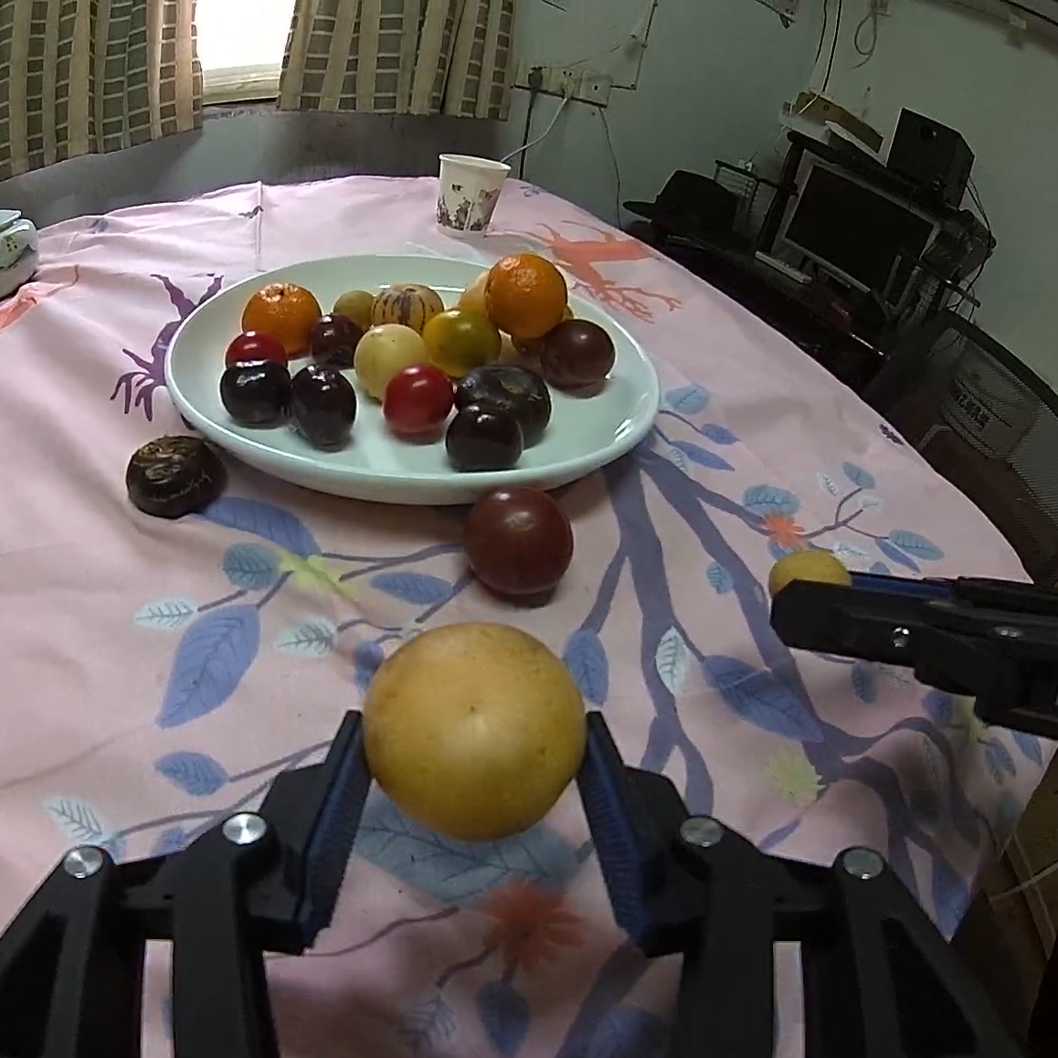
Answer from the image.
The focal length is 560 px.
1. To reach the smooth dark-red plum, does the pink floral cloth @ column 15, row 640 need to go left or right, judging by the image?
Right.
2. Seen in the photo, is the pink floral cloth @ column 15, row 640 positioned left or right of the glossy oval white plate @ column 564, row 467?
Left.
3. In the robot's view, is the smooth dark-red plum narrower than 10 mm? Reply YES or NO.
NO.
4. Looking from the glossy oval white plate @ column 564, row 467 in the image, is the pink floral cloth @ column 15, row 640 up or down?
Down.
